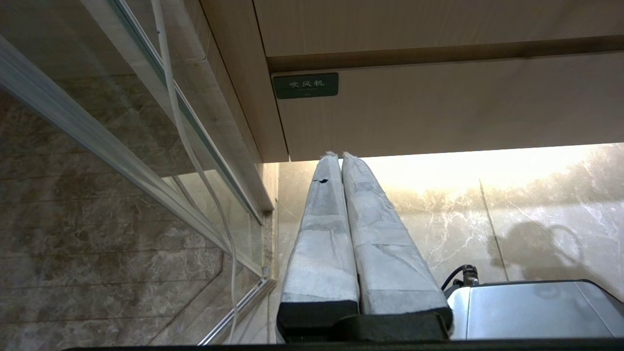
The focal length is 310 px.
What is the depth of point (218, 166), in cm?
46.3
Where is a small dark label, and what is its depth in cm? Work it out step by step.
Pixel: (313, 86)
Opposite edges: (274, 88), (337, 84)
Size in the image = sqrt((337 - 274)^2 + (88 - 84)^2) = 63 px
True size ≈ 9.0 cm
Distance = focal length * true size / size in the image = 310 * 9.0 / 63 = 44.3 cm
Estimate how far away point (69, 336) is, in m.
0.67
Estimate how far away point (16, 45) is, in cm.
15.0
